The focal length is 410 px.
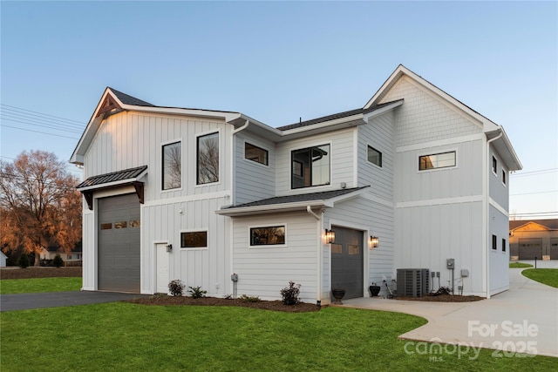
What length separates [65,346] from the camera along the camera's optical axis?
6688 mm

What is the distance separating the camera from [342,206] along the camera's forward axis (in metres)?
12.4

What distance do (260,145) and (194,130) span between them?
7.81 ft

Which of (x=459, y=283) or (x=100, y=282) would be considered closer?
(x=459, y=283)

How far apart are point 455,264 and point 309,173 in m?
5.95

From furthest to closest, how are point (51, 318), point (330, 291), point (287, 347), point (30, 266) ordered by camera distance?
1. point (30, 266)
2. point (330, 291)
3. point (51, 318)
4. point (287, 347)

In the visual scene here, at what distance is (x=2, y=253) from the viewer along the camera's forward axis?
167 feet

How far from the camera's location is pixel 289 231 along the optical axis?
11.8 meters

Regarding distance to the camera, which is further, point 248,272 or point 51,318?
point 248,272

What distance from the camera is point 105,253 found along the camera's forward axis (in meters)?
17.2

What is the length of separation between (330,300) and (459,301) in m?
4.24

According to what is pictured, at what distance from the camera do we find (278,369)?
5383mm

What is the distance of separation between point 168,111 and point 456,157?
10.5 m

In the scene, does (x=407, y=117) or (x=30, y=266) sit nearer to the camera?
(x=407, y=117)

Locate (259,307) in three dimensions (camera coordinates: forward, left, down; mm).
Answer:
(10672, 515, 3202)

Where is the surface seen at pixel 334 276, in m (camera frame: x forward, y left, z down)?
(12.05, -1.64, 2.68)

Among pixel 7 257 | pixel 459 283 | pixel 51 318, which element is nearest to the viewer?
pixel 51 318

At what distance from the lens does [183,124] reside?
14773mm

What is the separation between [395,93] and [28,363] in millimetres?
14745

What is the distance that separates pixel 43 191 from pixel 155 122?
26.8 meters

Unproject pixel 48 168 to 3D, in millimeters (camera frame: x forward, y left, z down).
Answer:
(36375, 20618, -1559)

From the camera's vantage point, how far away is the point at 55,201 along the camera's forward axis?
37125 millimetres

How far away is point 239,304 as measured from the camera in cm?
1138
